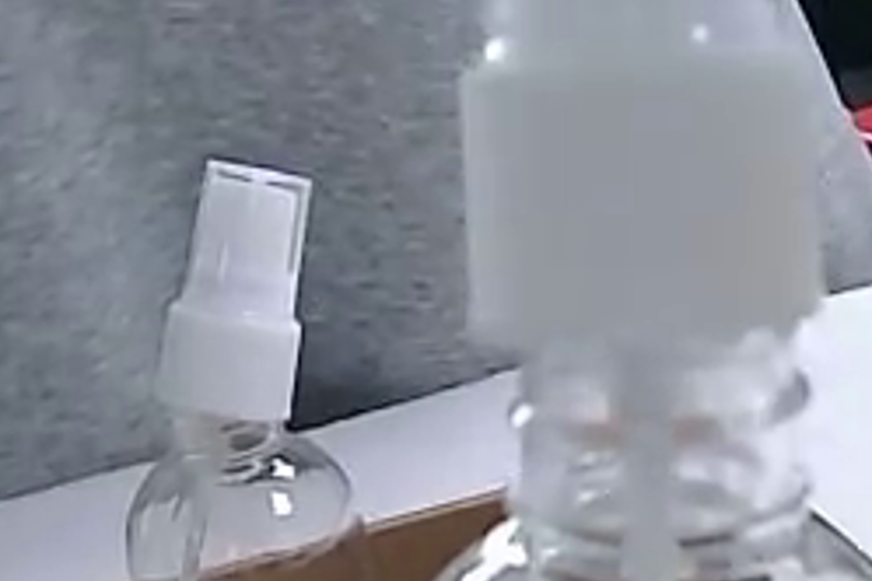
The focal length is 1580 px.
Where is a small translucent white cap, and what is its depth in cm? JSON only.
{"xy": [232, 323], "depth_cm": 27.7}
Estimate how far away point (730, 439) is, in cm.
9.9
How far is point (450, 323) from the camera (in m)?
0.570
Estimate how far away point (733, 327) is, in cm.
9.5
